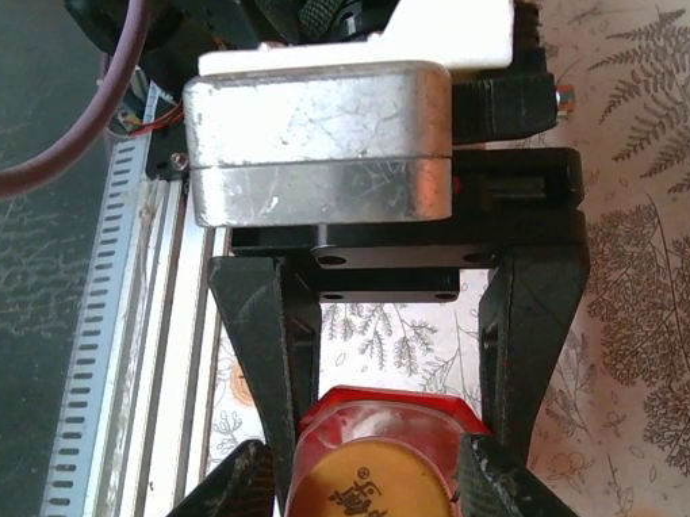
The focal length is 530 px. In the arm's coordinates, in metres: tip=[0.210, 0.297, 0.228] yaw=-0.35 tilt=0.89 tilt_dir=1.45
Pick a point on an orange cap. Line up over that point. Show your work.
Orange cap: at (371, 516)
Spot straight below the gripper: (364, 461)
Gap right in the picture ≈ 0.001 m
Gap up in the picture ≈ -0.009 m
Picture right, in the arm's axes = (cos(yaw), sin(yaw)) = (cos(-0.35), sin(-0.35)) = (0.939, -0.343)
Picture up, in the arm's axes = (-sin(yaw), cos(yaw)) = (0.343, 0.939)
Move = gap right × picture right + gap up × picture up = 0.001 × (0.939, -0.343) + (-0.009) × (0.343, 0.939) = (-0.002, -0.009) m
Target = tip + move = (0.210, 0.297) + (-0.002, -0.009) = (0.208, 0.288) m
Length of the move = √((-0.002)² + (-0.009)²) = 0.009 m
Lined up to begin with (within 0.02 m)? 0.009 < 0.02, so yes
